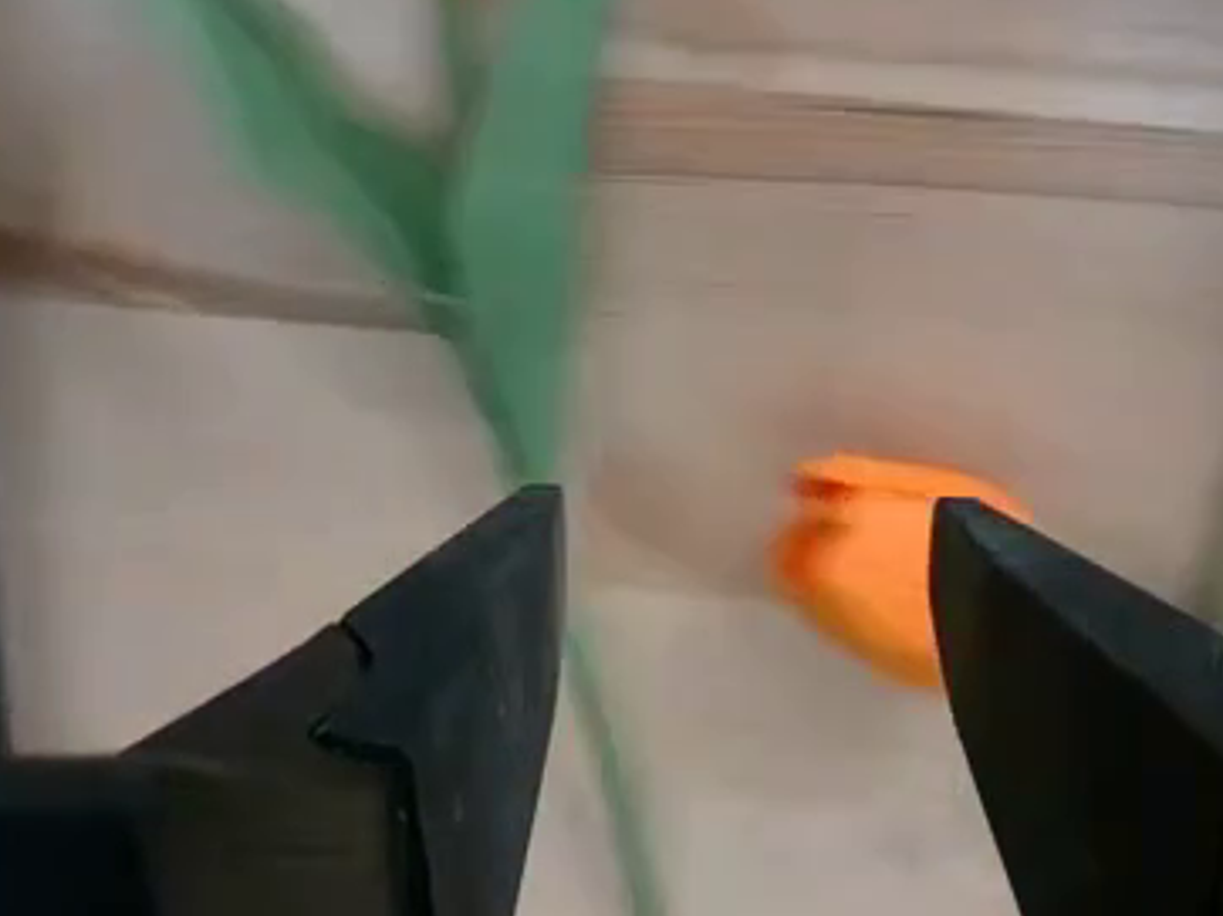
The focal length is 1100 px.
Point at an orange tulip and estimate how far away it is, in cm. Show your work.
Location: (876, 552)
Edge pixels: (835, 641), (931, 463)
Span in the image = sqrt((931 - 835)^2 + (641 - 463)^2) = 202 px
Physical span: about 3.4 cm
Distance from the camera = focal length * physical span / span in the image = 1100 * 3.4 / 202 = 18.5 cm
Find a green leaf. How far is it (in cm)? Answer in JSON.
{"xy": [521, 180], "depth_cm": 17.3}
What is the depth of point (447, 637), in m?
0.073
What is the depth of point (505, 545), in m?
0.089
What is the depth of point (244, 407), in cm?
18.7
